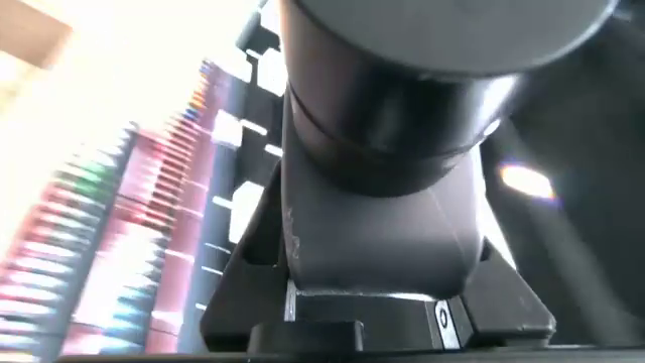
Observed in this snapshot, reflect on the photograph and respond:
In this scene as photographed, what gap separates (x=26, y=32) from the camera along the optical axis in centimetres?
66.5

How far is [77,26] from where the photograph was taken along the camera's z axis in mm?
671

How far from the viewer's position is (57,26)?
664 mm

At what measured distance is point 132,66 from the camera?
2.606ft

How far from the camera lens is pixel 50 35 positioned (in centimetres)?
67.4

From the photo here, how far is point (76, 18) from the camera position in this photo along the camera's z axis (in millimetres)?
659

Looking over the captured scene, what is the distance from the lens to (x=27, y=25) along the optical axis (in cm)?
65.7
